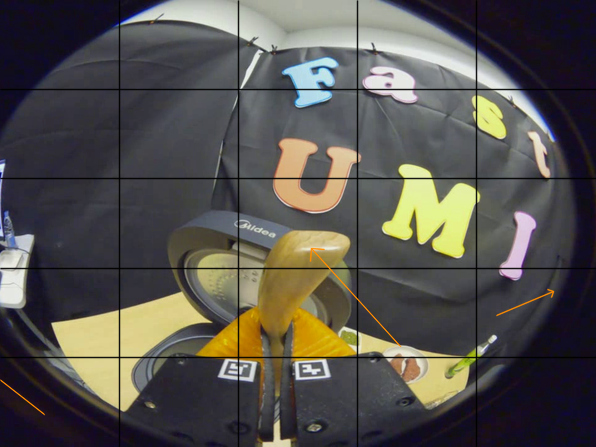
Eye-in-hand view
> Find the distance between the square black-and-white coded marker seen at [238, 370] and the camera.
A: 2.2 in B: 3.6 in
A
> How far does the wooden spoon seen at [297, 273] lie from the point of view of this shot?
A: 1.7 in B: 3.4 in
B
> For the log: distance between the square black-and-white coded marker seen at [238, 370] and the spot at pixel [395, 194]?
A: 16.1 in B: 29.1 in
B
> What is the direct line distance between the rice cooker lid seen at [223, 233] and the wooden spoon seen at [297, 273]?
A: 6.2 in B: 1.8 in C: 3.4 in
C
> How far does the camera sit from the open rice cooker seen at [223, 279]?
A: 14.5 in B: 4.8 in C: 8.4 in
C
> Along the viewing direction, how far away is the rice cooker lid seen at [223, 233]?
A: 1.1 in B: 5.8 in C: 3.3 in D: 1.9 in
B
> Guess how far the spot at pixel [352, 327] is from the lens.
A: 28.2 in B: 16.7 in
A
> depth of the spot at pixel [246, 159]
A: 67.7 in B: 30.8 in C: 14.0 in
B
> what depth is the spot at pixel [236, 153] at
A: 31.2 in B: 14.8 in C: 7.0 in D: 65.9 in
A
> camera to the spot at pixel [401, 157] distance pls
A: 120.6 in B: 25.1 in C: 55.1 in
B
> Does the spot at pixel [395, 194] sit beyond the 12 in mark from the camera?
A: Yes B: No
A
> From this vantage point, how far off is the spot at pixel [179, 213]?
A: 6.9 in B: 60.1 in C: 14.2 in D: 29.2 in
D
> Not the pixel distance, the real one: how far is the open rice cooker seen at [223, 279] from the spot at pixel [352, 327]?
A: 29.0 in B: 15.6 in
A
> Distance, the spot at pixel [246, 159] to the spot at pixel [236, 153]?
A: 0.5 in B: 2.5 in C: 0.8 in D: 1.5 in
B
